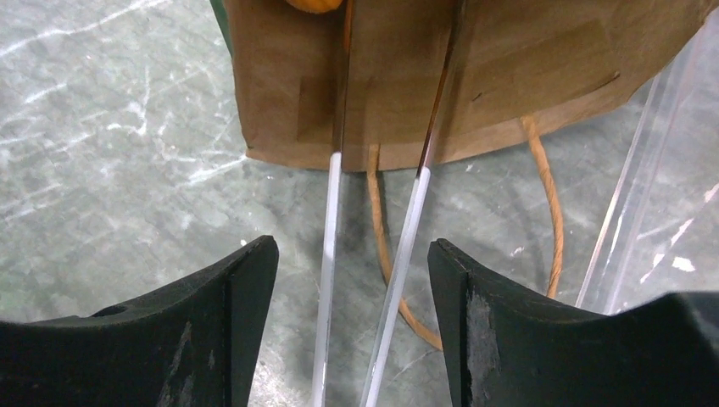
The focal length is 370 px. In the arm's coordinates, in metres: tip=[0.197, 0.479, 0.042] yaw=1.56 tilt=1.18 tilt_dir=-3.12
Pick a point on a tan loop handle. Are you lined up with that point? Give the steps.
Tan loop handle: at (551, 195)
Spot straight below the gripper: (360, 260)
Offset right in the picture ≈ 0.095 m
Offset up in the picture ≈ 0.031 m
Picture right, in the arm's axes = (cos(yaw), sin(yaw)) = (cos(1.56), sin(1.56)) = (0.011, 1.000)
Picture up, in the arm's axes = (-sin(yaw), cos(yaw)) = (-1.000, 0.011)
Move = offset right × picture right + offset up × picture up = 0.095 × (0.011, 1.000) + 0.031 × (-1.000, 0.011) = (-0.030, 0.095) m
Goal = tip + move = (0.197, 0.479) + (-0.030, 0.095) = (0.167, 0.574) m
Distance to move = √((-0.030)² + 0.095²) = 0.100 m
Lined up (within 0.02 m)? 0.100 ≥ 0.02, so no
